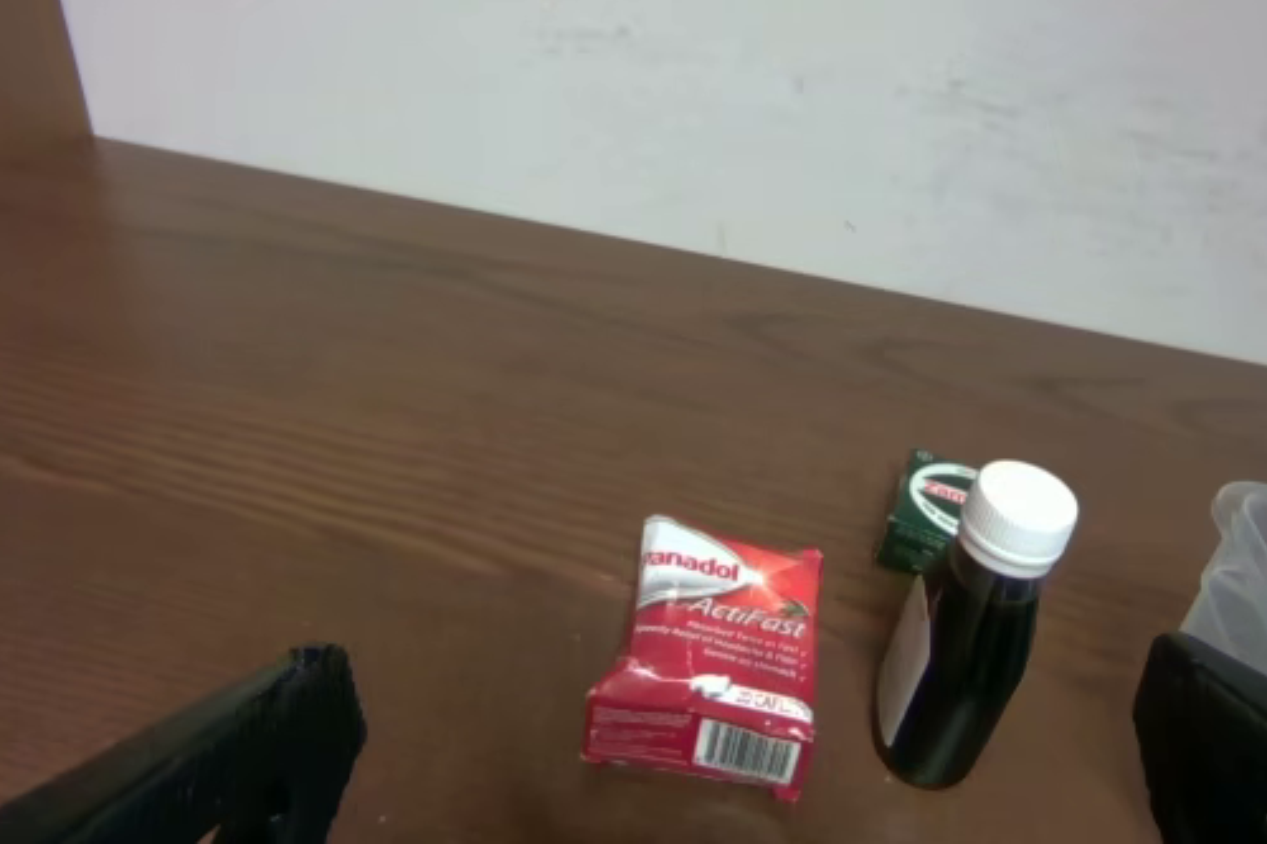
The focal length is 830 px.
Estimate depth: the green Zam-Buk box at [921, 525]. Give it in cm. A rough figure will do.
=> 35 cm
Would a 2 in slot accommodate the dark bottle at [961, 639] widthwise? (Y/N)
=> Y
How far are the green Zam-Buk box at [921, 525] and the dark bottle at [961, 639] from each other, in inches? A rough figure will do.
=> 4 in
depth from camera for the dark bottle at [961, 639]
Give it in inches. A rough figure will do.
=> 9 in
